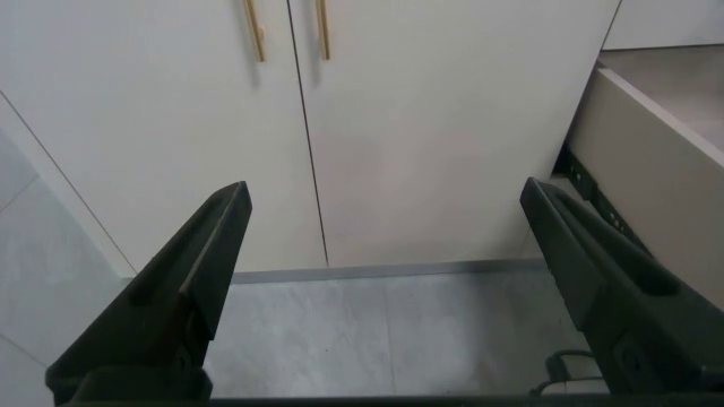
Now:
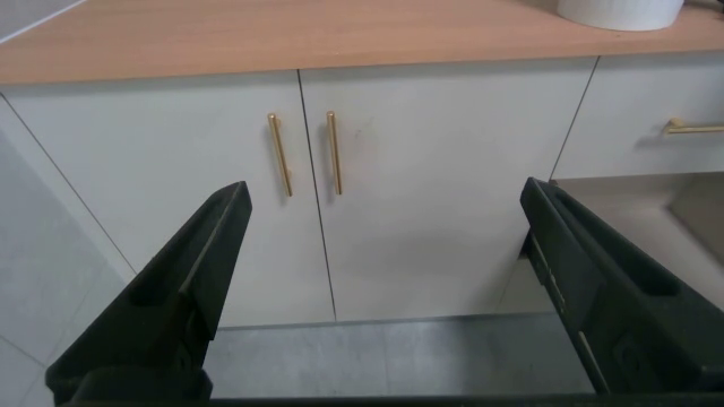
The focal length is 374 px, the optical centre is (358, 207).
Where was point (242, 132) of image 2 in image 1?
out of view
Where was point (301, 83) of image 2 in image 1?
out of view
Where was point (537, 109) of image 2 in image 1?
out of view
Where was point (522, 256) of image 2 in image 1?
[552, 176]
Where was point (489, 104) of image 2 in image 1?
out of view
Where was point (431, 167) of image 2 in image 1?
[446, 29]
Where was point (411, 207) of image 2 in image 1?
[419, 95]
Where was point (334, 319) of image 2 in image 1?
[326, 264]
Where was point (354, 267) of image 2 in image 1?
[348, 188]
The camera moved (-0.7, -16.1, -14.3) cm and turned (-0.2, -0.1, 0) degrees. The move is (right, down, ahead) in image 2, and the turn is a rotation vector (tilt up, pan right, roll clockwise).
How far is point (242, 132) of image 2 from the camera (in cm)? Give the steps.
Match in image 1: out of view, so can't triangulate
Depth by eye ≈ 53.2 cm
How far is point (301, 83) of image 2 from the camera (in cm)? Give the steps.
Match in image 1: out of view, so can't triangulate
Depth by eye ≈ 48.6 cm
